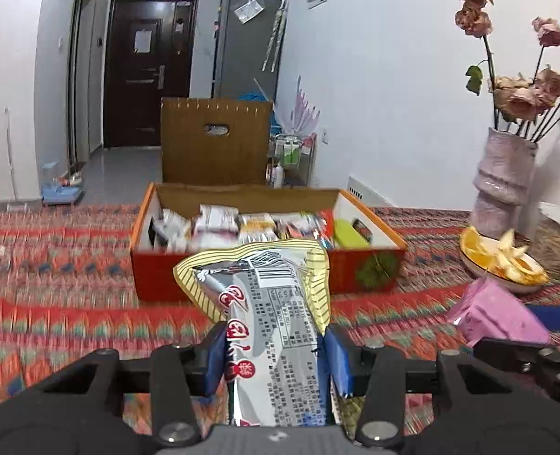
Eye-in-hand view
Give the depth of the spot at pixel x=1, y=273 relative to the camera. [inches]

About 14.1 inches.

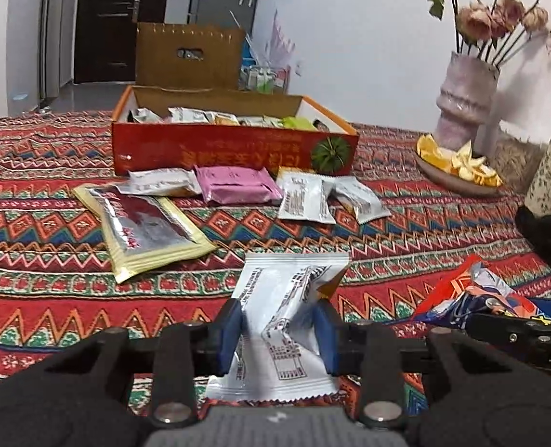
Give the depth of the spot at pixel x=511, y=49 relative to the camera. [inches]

About 25.5 inches.

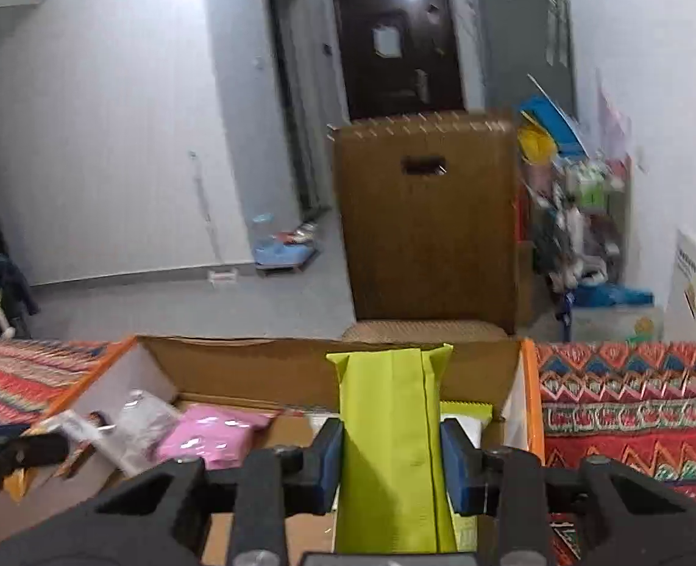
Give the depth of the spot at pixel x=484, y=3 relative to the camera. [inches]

About 85.8 inches.

